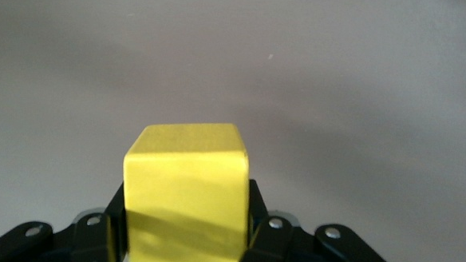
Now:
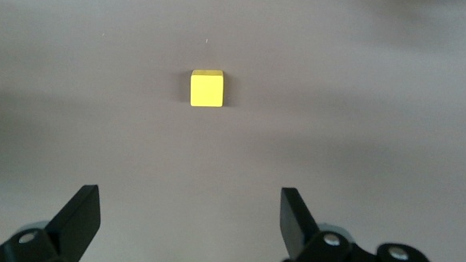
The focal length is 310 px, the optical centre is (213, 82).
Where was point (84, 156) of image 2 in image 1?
[74, 159]
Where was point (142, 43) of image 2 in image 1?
[181, 38]
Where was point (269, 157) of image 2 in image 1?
[307, 221]
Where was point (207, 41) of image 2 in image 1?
[270, 57]
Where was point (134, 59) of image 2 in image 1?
[165, 57]
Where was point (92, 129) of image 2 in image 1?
[90, 130]
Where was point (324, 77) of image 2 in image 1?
[414, 142]
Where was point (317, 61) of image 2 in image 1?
[412, 120]
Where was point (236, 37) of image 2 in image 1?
[312, 61]
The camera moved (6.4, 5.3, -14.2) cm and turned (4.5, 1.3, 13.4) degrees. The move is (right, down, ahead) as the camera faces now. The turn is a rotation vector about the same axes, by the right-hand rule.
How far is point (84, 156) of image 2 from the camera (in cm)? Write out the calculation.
Same point in image 1: (74, 159)
Lens distortion: small
Without the rotation = (74, 159) rotated by (-4.5, -1.3, -13.4) degrees = (87, 219)
Disparity in y = 219 - 156 = 63 px
Pixels from centre = 219 - 82 = 137 px
Depth = (focal length * move down - pixels from centre * move ahead) / disparity = (310 * 5.3 - 137 * (-14.2)) / 63 = (1643 - (-1945.4)) / 63 = 3588.4 / 63 = 57.0 cm
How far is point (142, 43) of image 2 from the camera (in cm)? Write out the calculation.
Same point in image 1: (181, 38)
Lens distortion: small
Without the rotation = (181, 38) rotated by (-4.5, -1.3, -13.4) degrees = (168, 72)
Disparity in y = 72 - 43 = 29 px
Pixels from centre = 72 - 82 = -10 px
Depth = (focal length * move down - pixels from centre * move ahead) / disparity = (310 * 5.3 - (-10) * (-14.2)) / 29 = (1643 - 142) / 29 = 1501 / 29 = 51.8 cm
